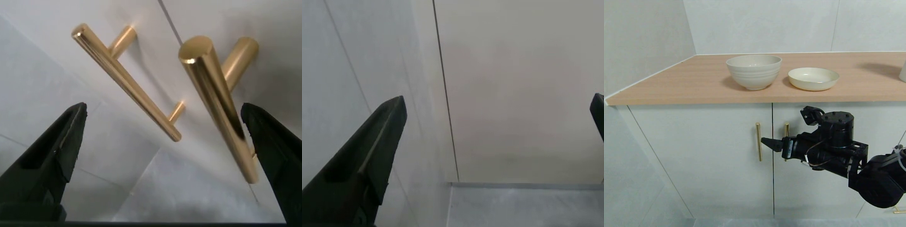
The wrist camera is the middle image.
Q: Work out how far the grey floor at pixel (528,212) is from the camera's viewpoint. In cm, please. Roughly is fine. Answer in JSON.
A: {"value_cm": 73}
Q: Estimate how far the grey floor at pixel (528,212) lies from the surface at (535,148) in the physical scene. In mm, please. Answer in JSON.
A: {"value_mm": 271}
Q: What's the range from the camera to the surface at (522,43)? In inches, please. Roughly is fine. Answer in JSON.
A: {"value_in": 15}
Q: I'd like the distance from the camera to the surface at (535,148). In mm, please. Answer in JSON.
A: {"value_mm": 575}
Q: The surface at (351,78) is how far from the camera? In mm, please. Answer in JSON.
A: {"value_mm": 252}
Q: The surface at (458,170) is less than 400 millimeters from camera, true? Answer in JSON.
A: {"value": false}
